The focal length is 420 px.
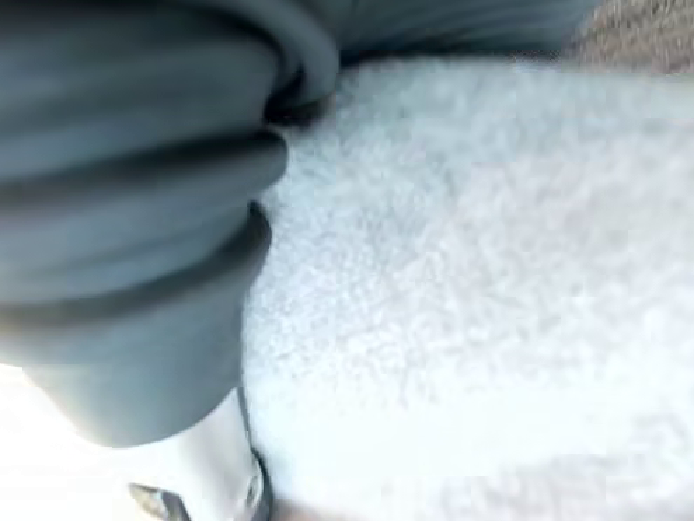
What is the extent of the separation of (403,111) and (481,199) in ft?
0.080

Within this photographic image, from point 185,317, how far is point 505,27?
0.241 feet

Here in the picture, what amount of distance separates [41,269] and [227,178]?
36mm

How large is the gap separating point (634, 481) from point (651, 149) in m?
0.066

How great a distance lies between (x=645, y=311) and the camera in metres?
0.082

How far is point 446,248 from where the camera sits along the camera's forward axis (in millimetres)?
91

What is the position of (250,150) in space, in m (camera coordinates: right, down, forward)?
(-0.014, -0.016, 0.063)

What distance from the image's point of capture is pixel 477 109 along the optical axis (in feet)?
0.295

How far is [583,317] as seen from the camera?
84mm

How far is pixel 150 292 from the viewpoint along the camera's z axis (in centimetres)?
6.9

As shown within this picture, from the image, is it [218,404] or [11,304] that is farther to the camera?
[218,404]

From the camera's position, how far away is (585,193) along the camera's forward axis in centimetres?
8.1

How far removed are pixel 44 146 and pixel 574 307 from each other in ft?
0.298

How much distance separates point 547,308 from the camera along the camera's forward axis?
84 mm

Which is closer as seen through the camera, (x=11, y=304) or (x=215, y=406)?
(x=11, y=304)

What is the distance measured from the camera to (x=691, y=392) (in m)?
0.080

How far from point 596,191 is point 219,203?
6.7cm

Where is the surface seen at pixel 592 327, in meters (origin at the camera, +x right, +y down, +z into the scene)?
(0.047, 0.013, 0.083)

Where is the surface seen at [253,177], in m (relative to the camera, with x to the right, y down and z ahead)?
(-0.014, -0.012, 0.064)

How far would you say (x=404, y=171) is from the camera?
8.6 centimetres
